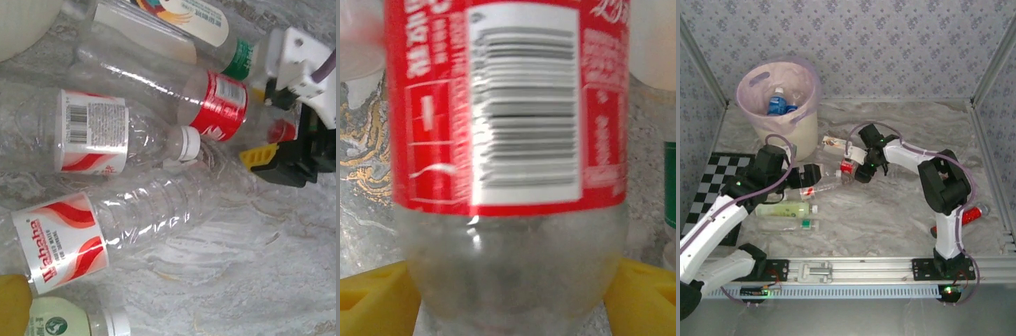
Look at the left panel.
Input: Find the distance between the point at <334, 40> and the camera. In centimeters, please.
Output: 47.9 cm
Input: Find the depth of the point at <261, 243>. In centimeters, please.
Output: 34.3 cm
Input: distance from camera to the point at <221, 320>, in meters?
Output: 0.304 m
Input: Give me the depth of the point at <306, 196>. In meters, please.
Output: 0.386 m
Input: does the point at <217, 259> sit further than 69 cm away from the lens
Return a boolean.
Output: false
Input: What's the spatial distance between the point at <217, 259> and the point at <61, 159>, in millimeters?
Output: 185 mm
